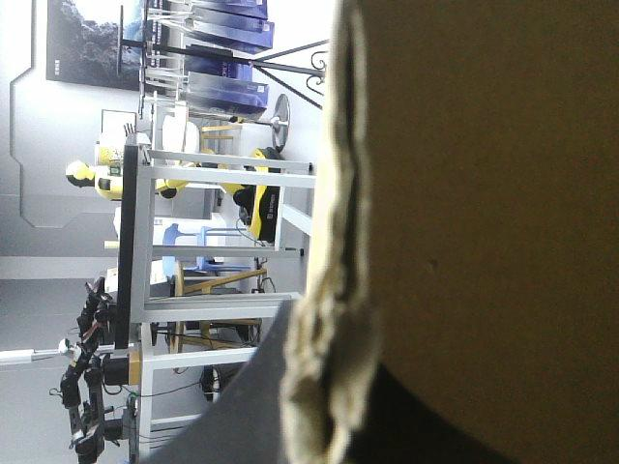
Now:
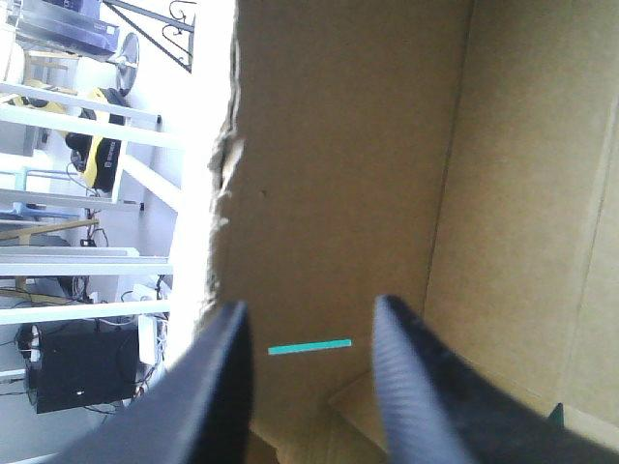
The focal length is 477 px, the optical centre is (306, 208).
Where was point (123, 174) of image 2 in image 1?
[283, 222]
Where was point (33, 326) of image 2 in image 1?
[213, 369]
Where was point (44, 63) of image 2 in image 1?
[215, 136]
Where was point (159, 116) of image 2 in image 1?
[310, 164]
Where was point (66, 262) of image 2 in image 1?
[239, 306]
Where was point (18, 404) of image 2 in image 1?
hidden
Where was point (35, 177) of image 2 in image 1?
[213, 236]
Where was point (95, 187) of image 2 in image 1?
[260, 238]
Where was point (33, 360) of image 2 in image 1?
[216, 401]
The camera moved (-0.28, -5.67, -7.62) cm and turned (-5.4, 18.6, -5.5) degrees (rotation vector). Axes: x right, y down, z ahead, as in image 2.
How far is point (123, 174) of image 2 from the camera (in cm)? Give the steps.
In image 1: (283, 222)
Lens distortion: small
Corrected for the turn = (283, 222) rotated by (5.4, -18.6, 5.5) degrees = (120, 166)
Shift in y = 166 - 174 = -8 px, too small to triangulate
Estimated depth ~ 389.4 cm
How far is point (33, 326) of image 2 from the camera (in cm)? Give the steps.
In image 1: (213, 369)
Lens distortion: small
Corrected for the turn = (213, 369) rotated by (5.4, -18.6, 5.5) degrees = (25, 319)
Shift in x = 25 - 33 = -8 px, too small to triangulate
Estimated depth ~ 250.4 cm
